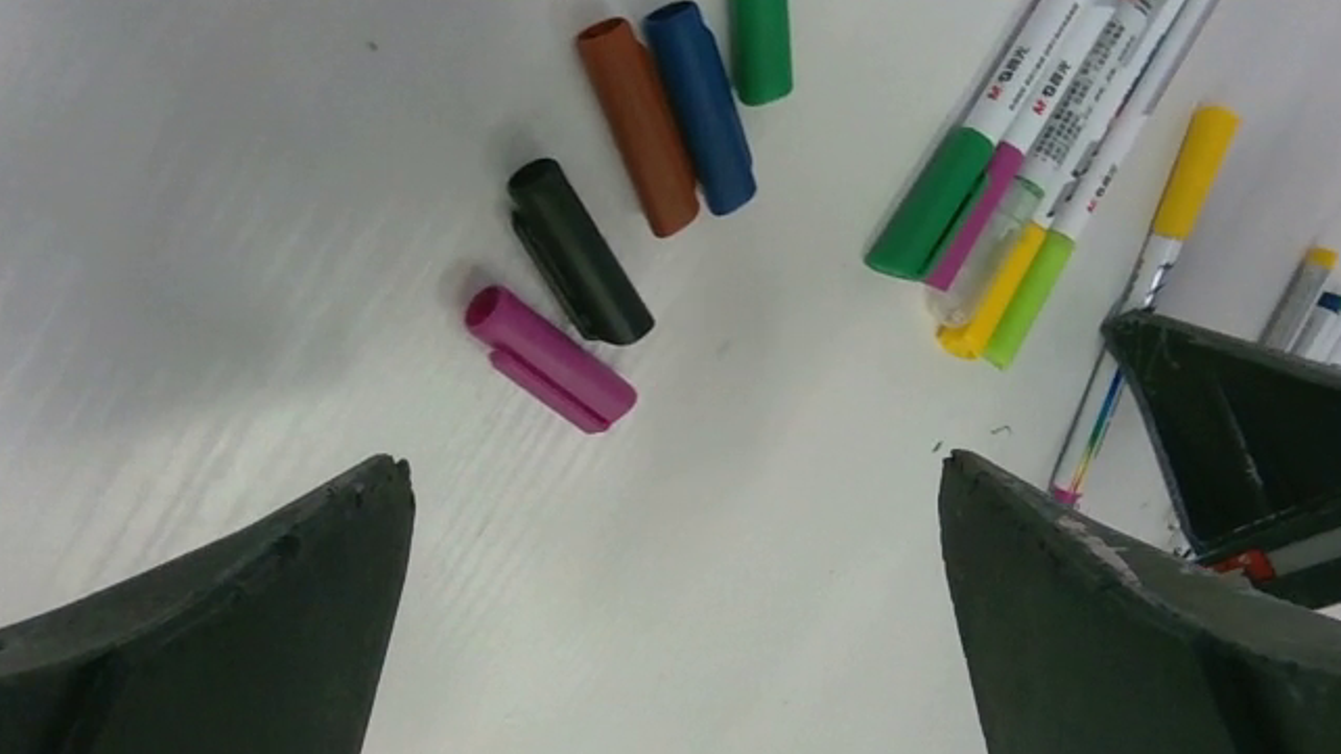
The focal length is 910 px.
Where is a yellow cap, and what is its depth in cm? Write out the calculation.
Pixel: (1214, 124)
Edges: (1165, 237), (1222, 107)
Size in the image = sqrt((1222 - 1165)^2 + (237 - 107)^2) = 142 px
Real size: about 4.3 cm
Depth = focal length * real size / size in the image = 910 * 4.3 / 142 = 27.6 cm
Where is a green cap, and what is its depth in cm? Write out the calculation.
Pixel: (1055, 249)
Edges: (993, 365), (1063, 237)
Size in the image = sqrt((1063 - 993)^2 + (365 - 237)^2) = 146 px
Real size: about 4.1 cm
Depth = focal length * real size / size in the image = 910 * 4.1 / 146 = 25.6 cm
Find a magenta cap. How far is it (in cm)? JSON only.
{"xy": [544, 362], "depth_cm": 17.9}
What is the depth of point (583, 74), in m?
0.17
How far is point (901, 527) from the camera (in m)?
0.28
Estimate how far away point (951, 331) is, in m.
0.25
